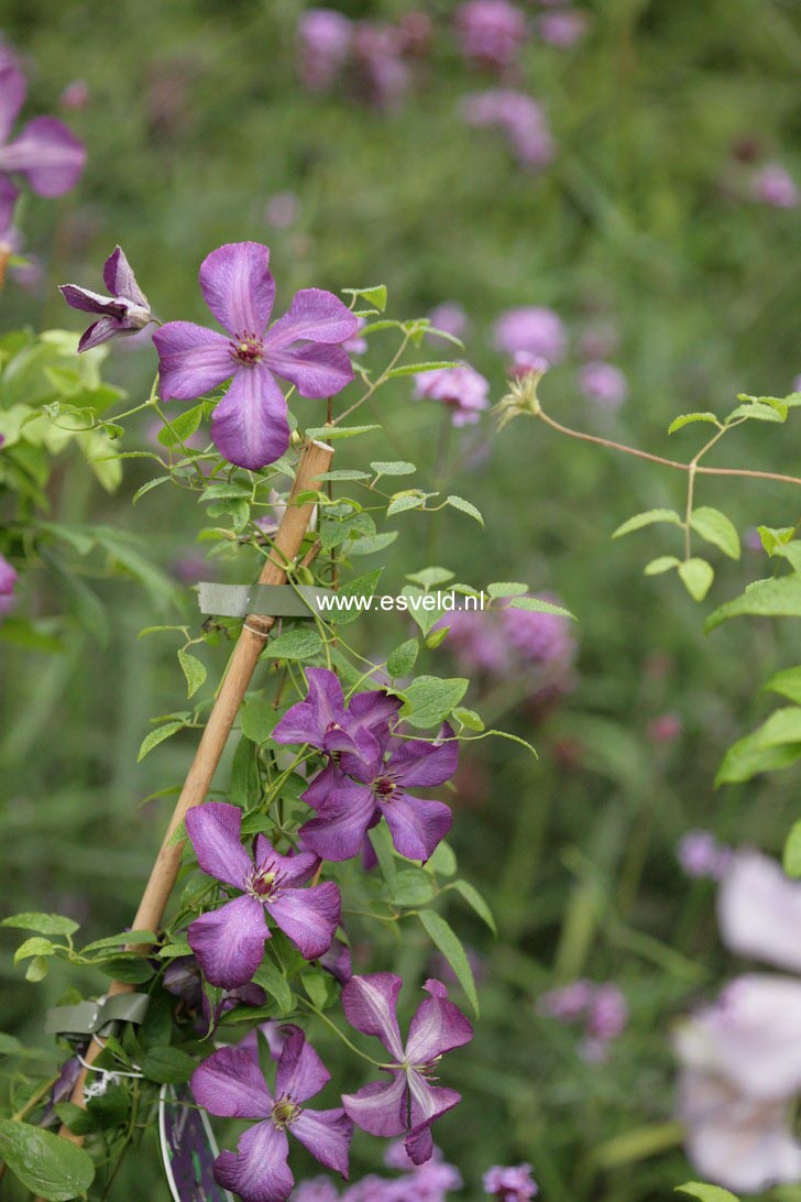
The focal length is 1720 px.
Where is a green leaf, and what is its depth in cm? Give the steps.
Position in the image: (450, 952)
Opposite edges: (428, 910), (476, 1017)
Size in the image = √((476 − 428)² + (1017 − 910)²) = 117 px
Real size ≈ 4.6 cm
Depth = focal length × real size / size in the image = 1720 × 4.6 / 117 = 67.6 cm
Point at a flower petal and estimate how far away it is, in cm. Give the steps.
Position in the image: (251, 419)
Opposite edges: (250, 469), (254, 364)
Size in the image = √((254 − 250)² + (469 − 364)²) = 105 px
Real size ≈ 3.7 cm
Depth = focal length × real size / size in the image = 1720 × 3.7 / 105 = 60.6 cm
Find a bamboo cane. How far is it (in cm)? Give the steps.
Position in the image: (222, 721)
Opposite edges: (64, 1135), (324, 443)
Size in the image = √((324 − 64)² + (1135 − 443)²) = 739 px
Real size ≈ 28.1 cm
Depth = focal length × real size / size in the image = 1720 × 28.1 / 739 = 65.4 cm
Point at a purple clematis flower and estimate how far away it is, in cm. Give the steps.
Position in the image: (253, 352)
Opposite edges: (244, 466), (265, 247)
Size in the image = √((265 − 244)² + (466 − 247)²) = 220 px
Real size ≈ 8.1 cm
Depth = focal length × real size / size in the image = 1720 × 8.1 / 220 = 63.3 cm
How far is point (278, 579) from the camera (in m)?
0.664
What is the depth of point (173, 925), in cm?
65.1
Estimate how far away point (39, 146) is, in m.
0.883
